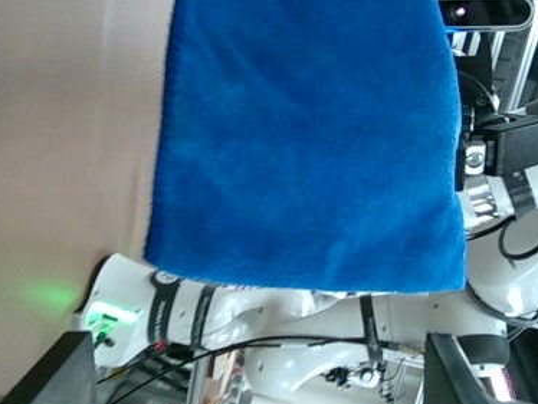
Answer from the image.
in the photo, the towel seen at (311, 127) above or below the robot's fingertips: above
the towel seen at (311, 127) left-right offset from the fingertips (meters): 0.017 right
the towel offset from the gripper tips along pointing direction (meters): 0.078
